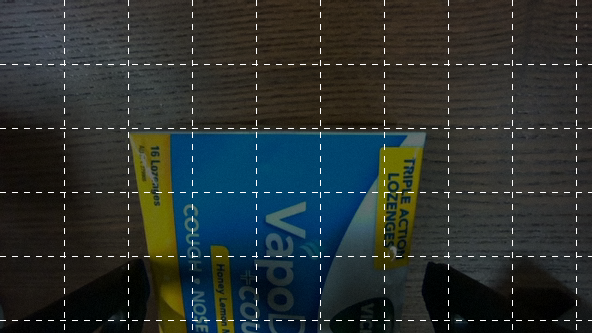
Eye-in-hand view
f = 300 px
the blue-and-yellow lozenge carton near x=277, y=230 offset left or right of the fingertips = 4 millimeters left
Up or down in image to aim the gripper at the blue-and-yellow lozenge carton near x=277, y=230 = up
